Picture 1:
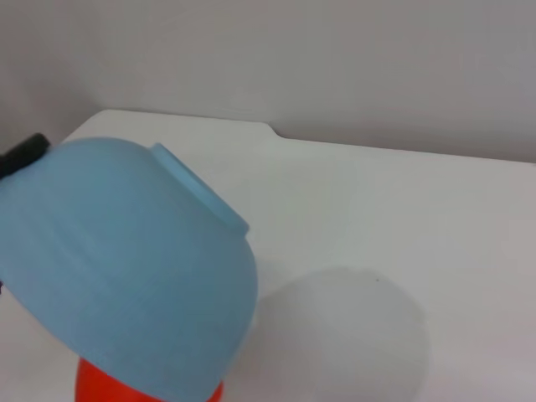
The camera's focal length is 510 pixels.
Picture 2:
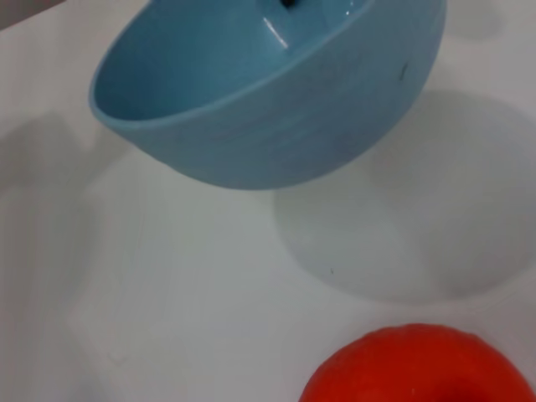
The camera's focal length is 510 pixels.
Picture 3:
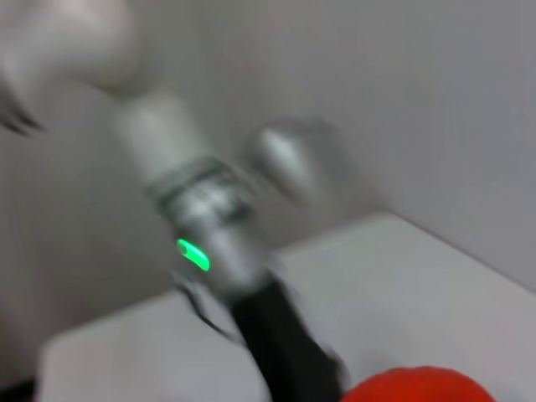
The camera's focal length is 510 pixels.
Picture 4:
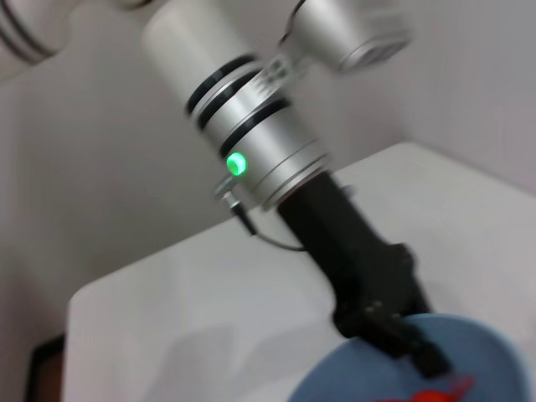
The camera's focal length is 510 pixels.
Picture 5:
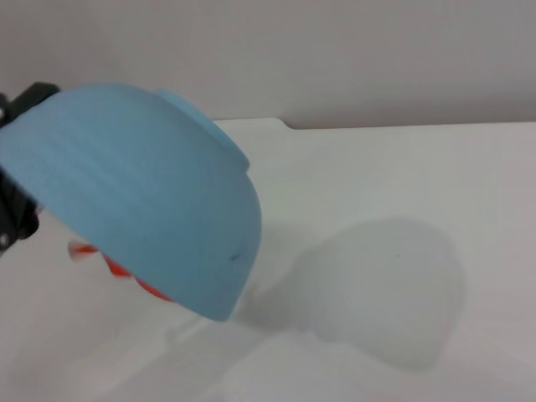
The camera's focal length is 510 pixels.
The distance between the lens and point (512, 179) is 15.0 inches.
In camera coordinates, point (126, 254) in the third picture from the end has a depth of 49.5 inches.
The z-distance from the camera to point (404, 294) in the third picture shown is 25.8 inches.
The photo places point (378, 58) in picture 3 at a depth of 30.0 inches.
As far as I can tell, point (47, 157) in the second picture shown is 15.4 inches from the camera.
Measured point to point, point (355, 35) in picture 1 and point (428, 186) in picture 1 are 5.9 inches apart.
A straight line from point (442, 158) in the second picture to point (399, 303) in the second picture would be 3.5 inches long.
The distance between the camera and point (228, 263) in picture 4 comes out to 27.1 inches.
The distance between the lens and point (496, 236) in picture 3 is 25.0 inches.
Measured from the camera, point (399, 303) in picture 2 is 9.2 inches away.
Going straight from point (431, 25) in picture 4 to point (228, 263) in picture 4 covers 16.6 inches.
